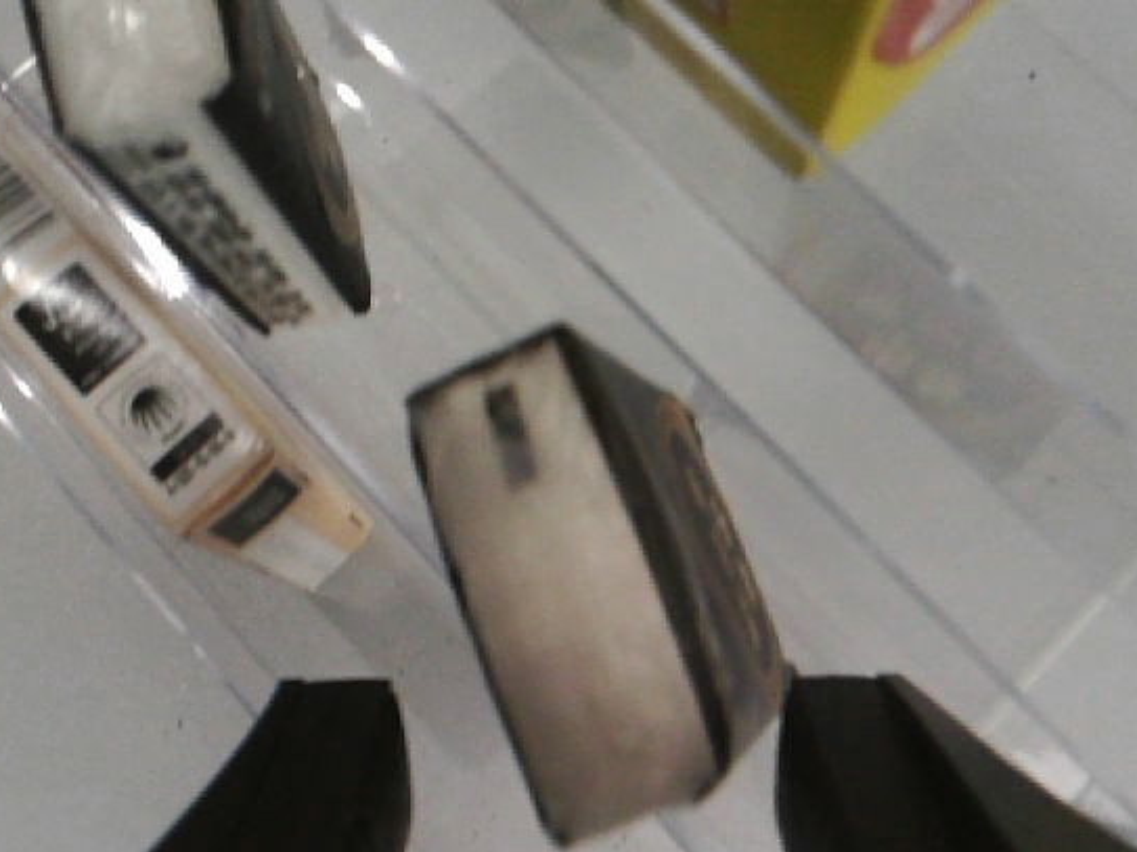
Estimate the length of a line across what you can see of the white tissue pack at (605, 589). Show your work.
Real size ~ 5.6 cm
Endpoints: (511, 345), (688, 804)
Size in pixels = sqrt((688 - 511)**2 + (804 - 345)**2) = 492 px
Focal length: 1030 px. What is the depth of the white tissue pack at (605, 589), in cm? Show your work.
Distance from the camera = focal length * real size / size in pixels = 1030 * 5.6 / 492 = 11.7 cm
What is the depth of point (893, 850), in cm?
8.7
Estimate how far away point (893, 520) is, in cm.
27.1
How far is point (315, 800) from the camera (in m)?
0.09
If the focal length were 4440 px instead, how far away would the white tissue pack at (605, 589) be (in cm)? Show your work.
Distance from the camera = focal length * real size / size in pixels = 4440 * 5.6 / 492 = 50.5 cm
